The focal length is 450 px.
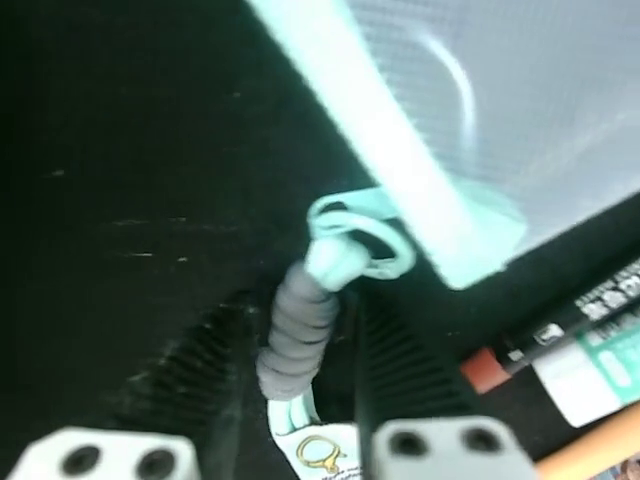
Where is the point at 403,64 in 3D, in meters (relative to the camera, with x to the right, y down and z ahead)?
(0.018, -0.034, 0.092)

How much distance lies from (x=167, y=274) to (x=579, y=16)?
0.11 meters

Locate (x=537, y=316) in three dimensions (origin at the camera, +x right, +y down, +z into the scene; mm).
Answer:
(59, 22, 120)

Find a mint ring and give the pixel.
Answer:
[372, 241]

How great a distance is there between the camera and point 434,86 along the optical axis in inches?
3.70

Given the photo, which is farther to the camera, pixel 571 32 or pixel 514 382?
pixel 514 382

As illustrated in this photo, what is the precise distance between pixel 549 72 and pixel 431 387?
0.07 m

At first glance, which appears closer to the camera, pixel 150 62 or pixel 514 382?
pixel 150 62

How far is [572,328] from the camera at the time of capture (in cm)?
11.7

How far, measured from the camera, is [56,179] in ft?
0.35

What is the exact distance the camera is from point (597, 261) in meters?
0.11

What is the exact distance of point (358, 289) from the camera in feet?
0.38

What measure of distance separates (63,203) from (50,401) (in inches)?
2.82

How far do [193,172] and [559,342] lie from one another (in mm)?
103

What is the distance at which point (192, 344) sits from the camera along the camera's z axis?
0.10 m

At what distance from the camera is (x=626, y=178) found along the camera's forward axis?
10.2cm

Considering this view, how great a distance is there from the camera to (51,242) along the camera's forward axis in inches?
4.51
